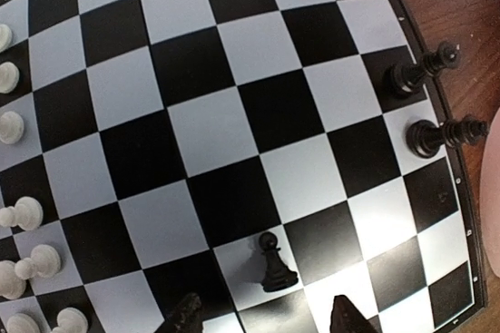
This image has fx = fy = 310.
the small black-and-pale-grey checked chessboard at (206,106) left or right of hand: Left
forward gap from the jaw tips along the gripper's pointing direction to the black pawn at (280,278): 2.1 cm
the white plastic chessmen at (24,215) distance along gripper axis: 1.9 cm
the white plastic chessmen at (24,215) lateral displacement relative to the gripper: 10.7 cm left
lateral gap from the gripper to the black pawn at (280,278): 0.5 cm right
the small black-and-pale-grey checked chessboard ahead of fingertips along the gripper's axis: 6.2 cm
wrist-cam vertical offset from the tool axis to the small black-and-pale-grey checked chessboard: 5.1 cm up
